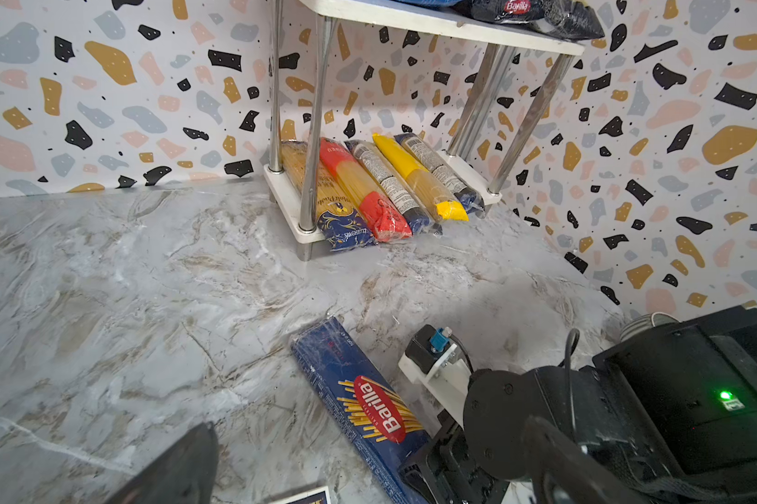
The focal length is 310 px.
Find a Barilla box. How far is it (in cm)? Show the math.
Pixel: (382, 428)
Endpoints: (352, 443), (405, 405)
Size in the image = sqrt((405 - 352)^2 + (443 - 405)^2) = 65 px
Actual size ≈ 7.4 cm
Depth = focal length * actual size / size in the image = 310 * 7.4 / 65 = 35.3 cm
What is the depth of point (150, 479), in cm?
7.0
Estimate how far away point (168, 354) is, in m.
0.387
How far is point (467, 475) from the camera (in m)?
0.258
